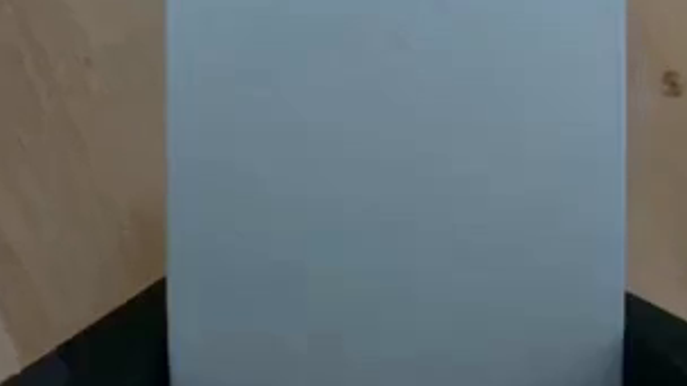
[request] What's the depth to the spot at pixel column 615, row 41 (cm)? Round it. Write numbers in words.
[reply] Eight centimetres.
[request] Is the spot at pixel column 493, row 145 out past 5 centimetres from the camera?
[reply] Yes.
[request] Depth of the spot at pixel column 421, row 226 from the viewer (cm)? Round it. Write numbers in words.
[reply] Eight centimetres.
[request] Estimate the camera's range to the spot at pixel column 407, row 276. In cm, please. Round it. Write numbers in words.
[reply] Eight centimetres.
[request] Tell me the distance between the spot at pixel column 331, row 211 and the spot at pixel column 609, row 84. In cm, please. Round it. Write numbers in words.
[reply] Three centimetres.
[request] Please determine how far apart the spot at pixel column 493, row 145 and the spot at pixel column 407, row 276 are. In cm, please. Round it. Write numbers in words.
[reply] Two centimetres.
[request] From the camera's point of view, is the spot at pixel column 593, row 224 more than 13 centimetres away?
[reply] No.
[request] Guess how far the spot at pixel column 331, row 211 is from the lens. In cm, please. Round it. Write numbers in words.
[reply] Eight centimetres.
